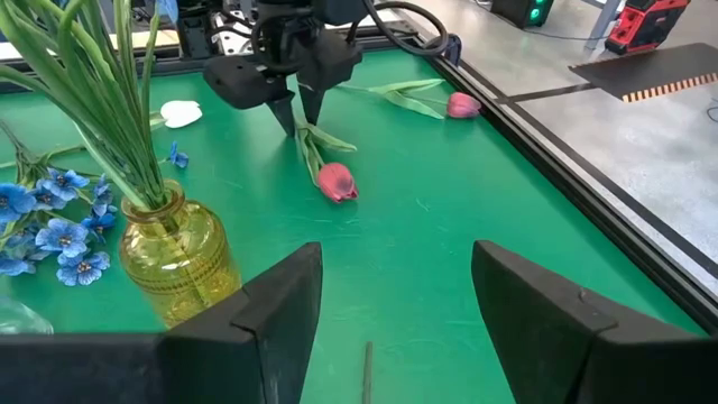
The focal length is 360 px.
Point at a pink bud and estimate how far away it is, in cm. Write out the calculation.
Pixel: (334, 178)
Opposite edges: (320, 188), (353, 177)
Size in pixels = sqrt((353 - 320)^2 + (188 - 177)^2) = 35 px
Real size: about 3.6 cm
Distance = focal length * real size / size in pixels = 360 * 3.6 / 35 = 37.0 cm
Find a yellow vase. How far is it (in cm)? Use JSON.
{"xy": [175, 256], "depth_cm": 21.8}
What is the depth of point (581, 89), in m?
2.361
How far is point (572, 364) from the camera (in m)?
0.063
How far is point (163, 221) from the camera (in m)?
0.206
